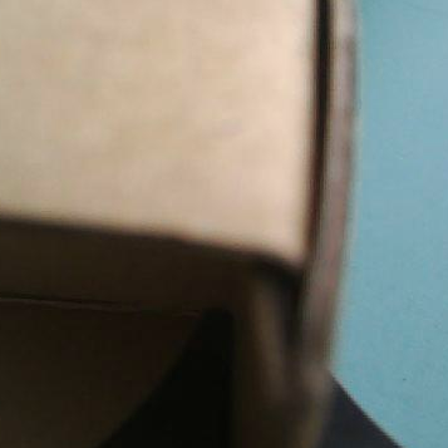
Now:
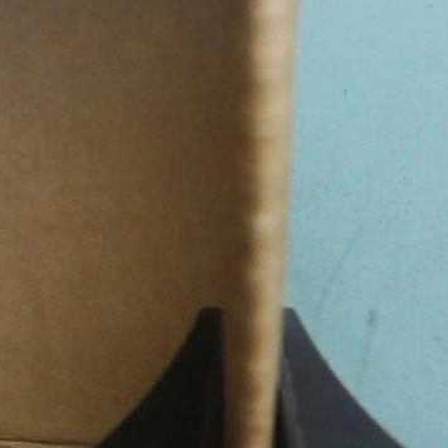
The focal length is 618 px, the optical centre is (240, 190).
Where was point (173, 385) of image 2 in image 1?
on the gripper
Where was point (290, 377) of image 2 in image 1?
on the gripper
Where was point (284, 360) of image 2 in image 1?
on the gripper
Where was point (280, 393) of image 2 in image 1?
on the gripper
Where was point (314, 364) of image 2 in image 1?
on the gripper
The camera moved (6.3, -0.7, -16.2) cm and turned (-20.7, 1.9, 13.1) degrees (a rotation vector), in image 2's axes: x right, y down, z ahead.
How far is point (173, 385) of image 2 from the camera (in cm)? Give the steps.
Same point in image 1: it moves with the camera, so can't triangulate
Depth: about 8.9 cm
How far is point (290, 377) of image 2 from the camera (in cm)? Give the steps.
Same point in image 1: it moves with the camera, so can't triangulate
Depth: about 9.2 cm
